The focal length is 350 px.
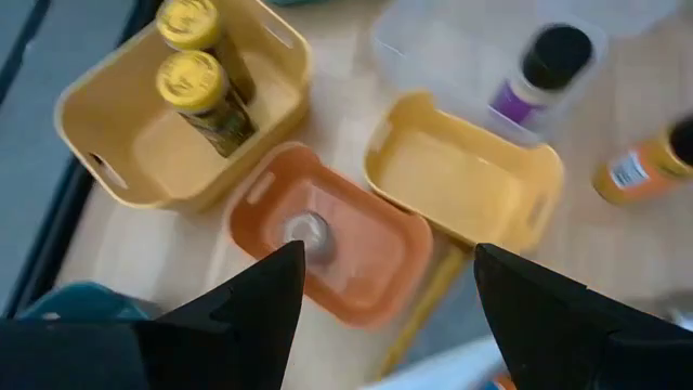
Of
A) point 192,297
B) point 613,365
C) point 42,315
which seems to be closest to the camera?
point 613,365

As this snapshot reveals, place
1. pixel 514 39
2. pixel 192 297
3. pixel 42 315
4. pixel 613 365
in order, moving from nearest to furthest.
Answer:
pixel 613 365 → pixel 42 315 → pixel 192 297 → pixel 514 39

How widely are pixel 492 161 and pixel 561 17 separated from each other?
0.204 m

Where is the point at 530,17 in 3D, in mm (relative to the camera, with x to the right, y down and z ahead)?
(208, -208, 399)

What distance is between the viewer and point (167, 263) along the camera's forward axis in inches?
13.37

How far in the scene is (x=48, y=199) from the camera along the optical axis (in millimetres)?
359

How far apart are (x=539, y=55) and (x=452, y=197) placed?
14.1 cm

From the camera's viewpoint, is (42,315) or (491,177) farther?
(491,177)

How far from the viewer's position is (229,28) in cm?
36.6

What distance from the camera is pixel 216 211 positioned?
0.352 metres

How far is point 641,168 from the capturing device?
28.5cm

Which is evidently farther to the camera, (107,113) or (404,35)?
(404,35)

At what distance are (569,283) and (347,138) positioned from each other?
12.07 inches

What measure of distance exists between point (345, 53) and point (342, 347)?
12.14 inches

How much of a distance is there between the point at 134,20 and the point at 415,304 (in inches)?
17.51

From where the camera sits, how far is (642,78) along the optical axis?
372mm

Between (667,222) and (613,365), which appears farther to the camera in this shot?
(667,222)

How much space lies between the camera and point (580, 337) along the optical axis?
0.063 meters

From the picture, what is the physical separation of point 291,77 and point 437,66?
161 mm

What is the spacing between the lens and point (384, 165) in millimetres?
350

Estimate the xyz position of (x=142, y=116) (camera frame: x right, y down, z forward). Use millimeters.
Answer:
(-221, -88, 372)

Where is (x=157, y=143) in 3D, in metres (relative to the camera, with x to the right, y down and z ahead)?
(-0.205, -0.059, 0.372)

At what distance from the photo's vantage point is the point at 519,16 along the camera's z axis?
400 millimetres
